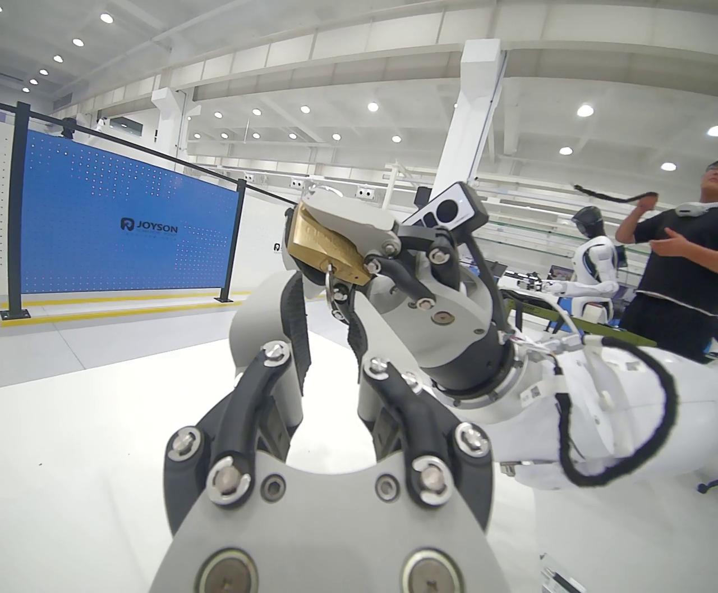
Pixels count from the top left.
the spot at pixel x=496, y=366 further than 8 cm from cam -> yes
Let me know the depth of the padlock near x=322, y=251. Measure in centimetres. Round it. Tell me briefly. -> Somewhere near 13 cm.
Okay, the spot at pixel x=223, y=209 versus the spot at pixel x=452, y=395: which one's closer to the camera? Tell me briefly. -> The spot at pixel x=452, y=395 is closer.
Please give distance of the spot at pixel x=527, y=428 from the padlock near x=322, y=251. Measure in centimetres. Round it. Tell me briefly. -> Just about 18 cm.
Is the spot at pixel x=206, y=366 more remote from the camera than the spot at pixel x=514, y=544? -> yes
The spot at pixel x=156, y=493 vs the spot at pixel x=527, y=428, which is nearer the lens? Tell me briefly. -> The spot at pixel x=527, y=428 is closest.
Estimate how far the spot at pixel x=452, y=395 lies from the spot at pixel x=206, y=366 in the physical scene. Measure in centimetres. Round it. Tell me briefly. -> ~42 cm
